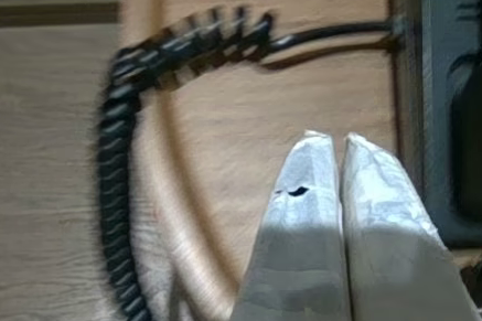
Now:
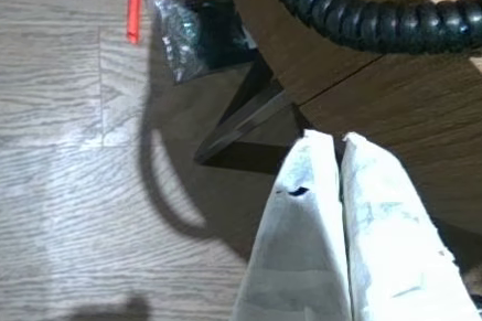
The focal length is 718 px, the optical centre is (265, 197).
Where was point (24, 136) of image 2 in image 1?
[64, 314]
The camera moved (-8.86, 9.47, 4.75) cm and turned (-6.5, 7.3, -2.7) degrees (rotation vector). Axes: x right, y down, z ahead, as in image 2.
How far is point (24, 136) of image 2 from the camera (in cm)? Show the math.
In image 1: (64, 314)
Lens distortion: small
Without the rotation = (64, 314) rotated by (6.5, -7.3, 2.7) degrees = (-40, 223)
Parallax in y = 223 − 136 = 87 px
Pixels from centre = 223 − 197 = 26 px
Depth = (focal length × move down − pixels from centre × move ahead) / parallax = (718 × 9.47 − 26 × 4.75) / 87 = (6799.46 − 123.5) / 87 = 6675.96 / 87 = 76.7 cm
